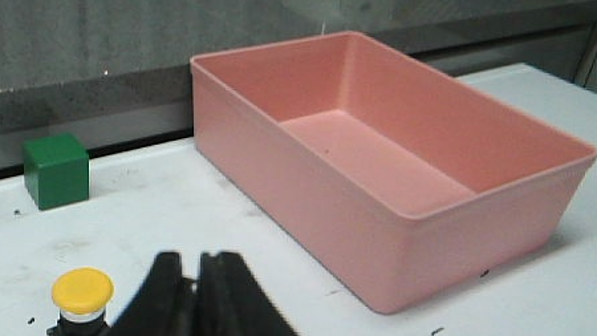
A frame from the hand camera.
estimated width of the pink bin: 34.6 cm
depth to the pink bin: 69.3 cm
